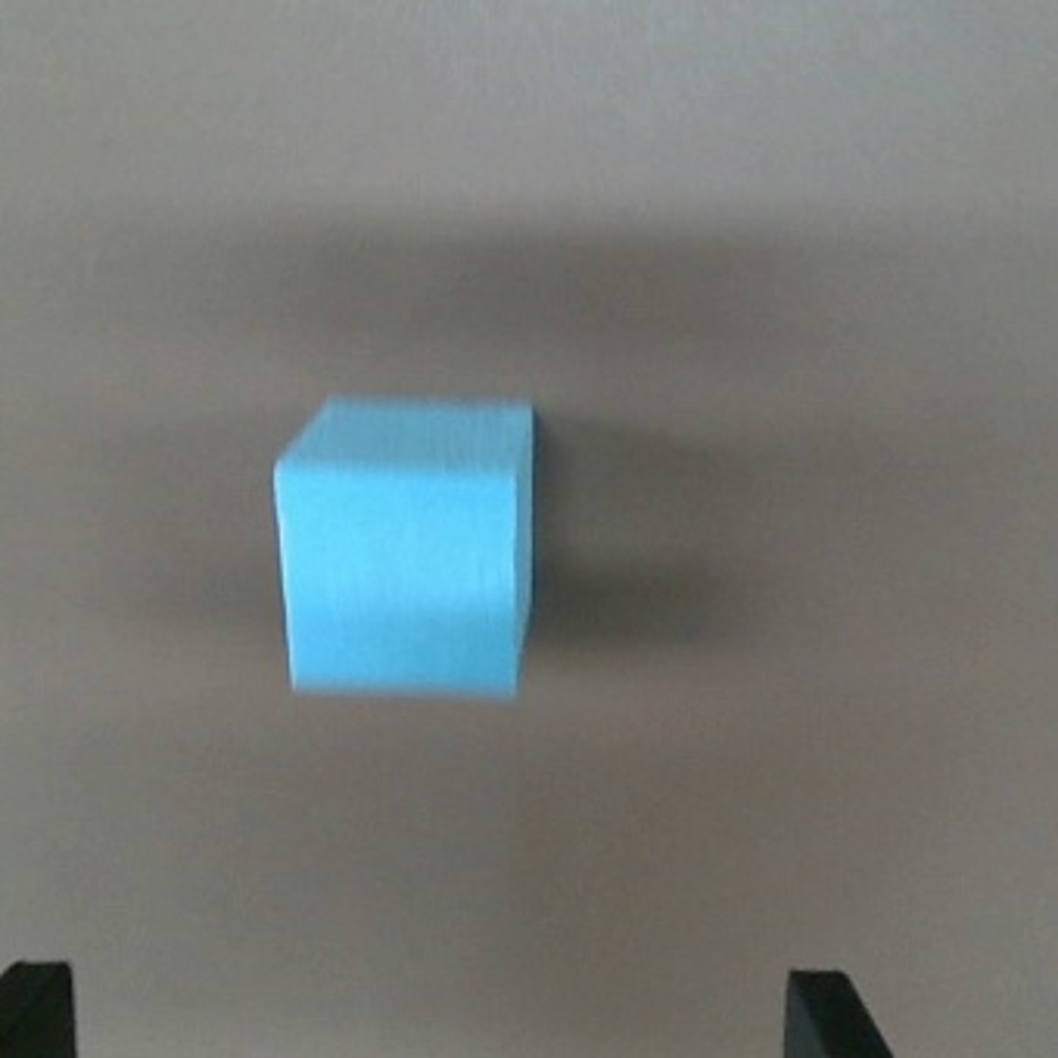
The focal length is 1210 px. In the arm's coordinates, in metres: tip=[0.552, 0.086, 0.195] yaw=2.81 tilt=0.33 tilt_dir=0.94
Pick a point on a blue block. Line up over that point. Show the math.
Blue block: at (399, 493)
Where the gripper would land: (527, 551)
Offset right in the picture ≈ -0.029 m
Offset up in the picture ≈ 0.021 m
Picture right, in the arm's axes = (cos(yaw), sin(yaw)) = (cos(2.81), sin(2.81)) = (-0.946, 0.326)
Picture up, in the arm's axes = (-sin(yaw), cos(yaw)) = (-0.326, -0.946)
Move = offset right × picture right + offset up × picture up = -0.029 × (-0.946, 0.326) + 0.021 × (-0.326, -0.946) = (0.021, -0.029) m
Target = tip + move = (0.552, 0.086) + (0.021, -0.029) = (0.573, 0.057) m
Distance to move = √(0.021² + (-0.029)²) = 0.036 m
Already lined up (within 0.02 m)? 0.036 ≥ 0.02, so no
